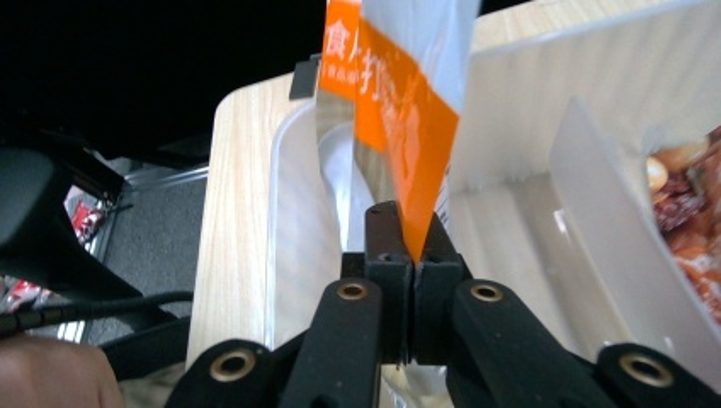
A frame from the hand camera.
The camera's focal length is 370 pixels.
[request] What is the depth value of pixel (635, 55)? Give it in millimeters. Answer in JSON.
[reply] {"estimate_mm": 169}
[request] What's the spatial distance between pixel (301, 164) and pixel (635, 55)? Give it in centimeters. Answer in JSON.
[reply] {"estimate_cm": 16.2}
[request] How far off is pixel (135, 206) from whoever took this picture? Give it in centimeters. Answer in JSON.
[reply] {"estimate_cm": 123.4}
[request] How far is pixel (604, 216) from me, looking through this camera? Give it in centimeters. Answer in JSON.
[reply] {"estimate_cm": 18.3}
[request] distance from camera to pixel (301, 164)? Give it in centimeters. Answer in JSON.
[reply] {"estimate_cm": 17.6}
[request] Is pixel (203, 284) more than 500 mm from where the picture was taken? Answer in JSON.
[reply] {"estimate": false}
